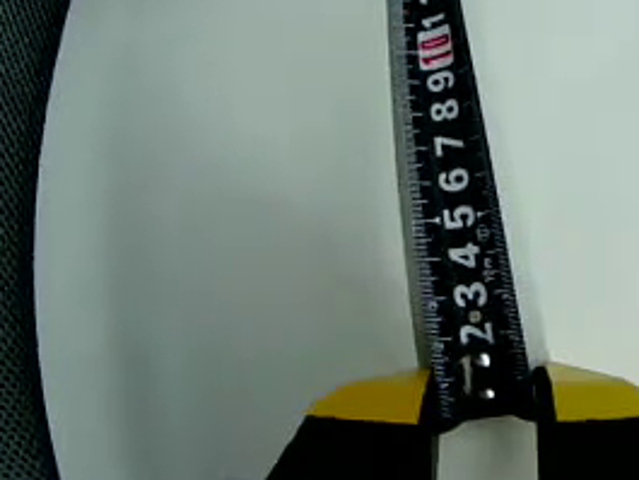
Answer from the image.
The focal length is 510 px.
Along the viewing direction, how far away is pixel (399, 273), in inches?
5.6 in
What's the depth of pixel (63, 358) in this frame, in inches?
6.8 in
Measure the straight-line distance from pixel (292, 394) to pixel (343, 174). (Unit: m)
0.066 m
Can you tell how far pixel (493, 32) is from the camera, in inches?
5.6 in
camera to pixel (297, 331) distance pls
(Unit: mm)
148 mm
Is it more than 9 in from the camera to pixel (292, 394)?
No
